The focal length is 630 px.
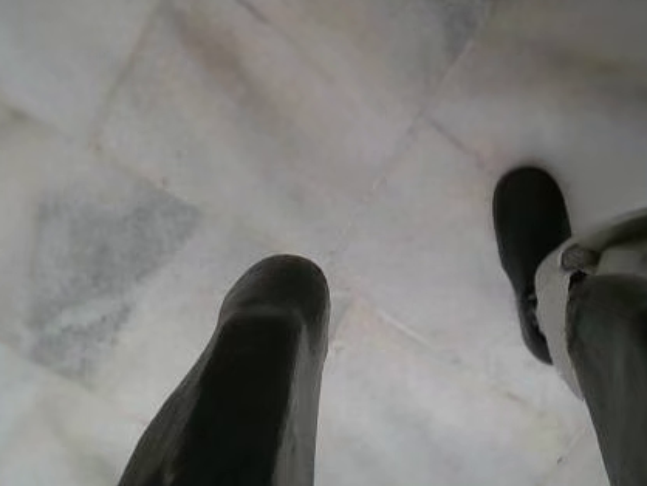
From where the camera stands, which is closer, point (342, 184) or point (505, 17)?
point (505, 17)

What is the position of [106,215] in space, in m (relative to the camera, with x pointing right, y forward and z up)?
(-0.234, 0.712, 0.030)

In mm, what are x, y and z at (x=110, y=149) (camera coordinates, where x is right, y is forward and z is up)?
(-224, 695, 100)

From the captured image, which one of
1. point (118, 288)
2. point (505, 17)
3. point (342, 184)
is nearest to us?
point (505, 17)

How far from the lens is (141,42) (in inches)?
26.18

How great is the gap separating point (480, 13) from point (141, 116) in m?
0.36

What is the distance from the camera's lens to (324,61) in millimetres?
628

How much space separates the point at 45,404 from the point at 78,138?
1.040 ft

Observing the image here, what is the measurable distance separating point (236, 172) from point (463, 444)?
0.38 meters

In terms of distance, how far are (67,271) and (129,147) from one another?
161mm

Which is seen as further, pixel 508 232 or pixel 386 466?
pixel 386 466

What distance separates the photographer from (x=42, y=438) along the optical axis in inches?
31.13

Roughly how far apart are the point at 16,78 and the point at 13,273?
0.22 metres

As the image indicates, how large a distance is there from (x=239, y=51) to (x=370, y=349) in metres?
0.34

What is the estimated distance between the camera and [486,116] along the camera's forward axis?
1.986ft

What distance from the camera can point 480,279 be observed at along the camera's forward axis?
2.095 feet

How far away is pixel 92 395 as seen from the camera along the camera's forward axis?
76.3 centimetres

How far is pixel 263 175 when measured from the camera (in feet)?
2.18

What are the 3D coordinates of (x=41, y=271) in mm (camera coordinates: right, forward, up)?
(-314, 743, -31)

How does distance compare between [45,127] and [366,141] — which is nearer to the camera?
[366,141]

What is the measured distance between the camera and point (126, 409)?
75.8 cm

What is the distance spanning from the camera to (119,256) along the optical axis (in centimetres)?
71.8

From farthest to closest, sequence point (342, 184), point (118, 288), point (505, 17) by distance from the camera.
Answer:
point (118, 288) → point (342, 184) → point (505, 17)
